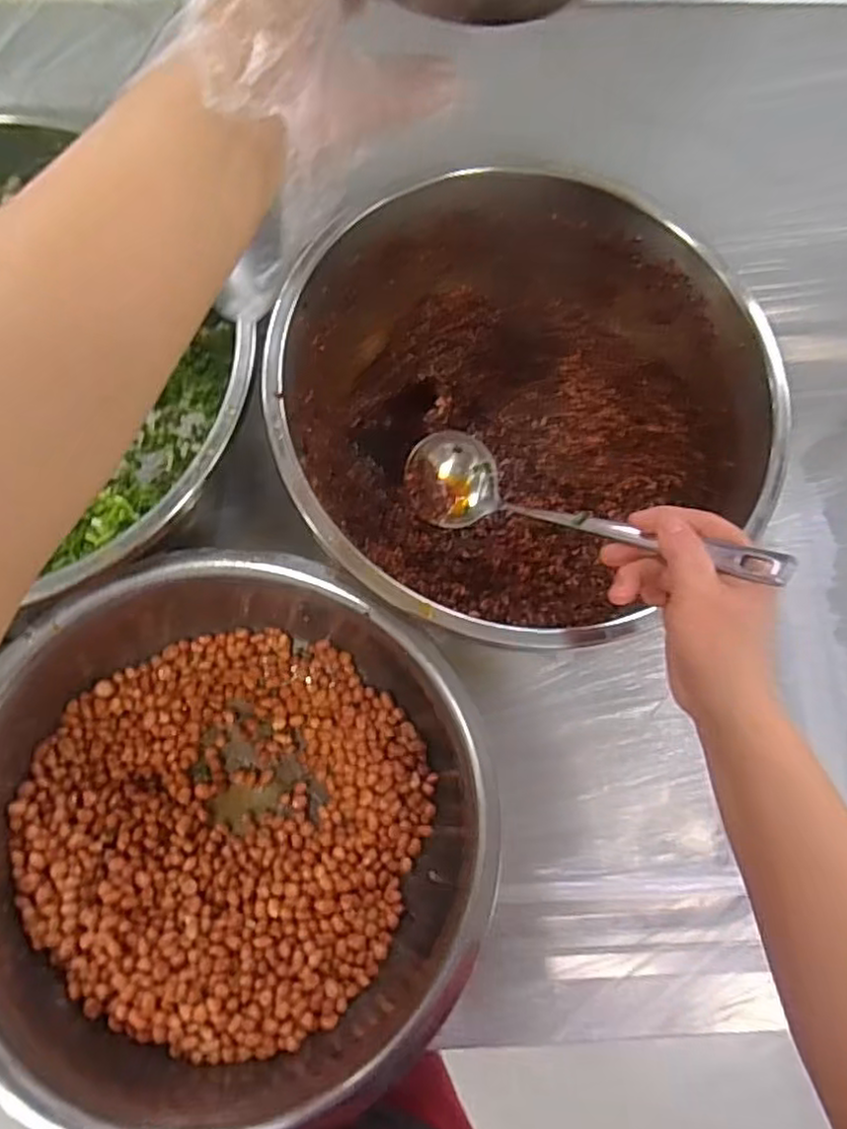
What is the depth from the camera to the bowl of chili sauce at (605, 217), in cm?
52.3
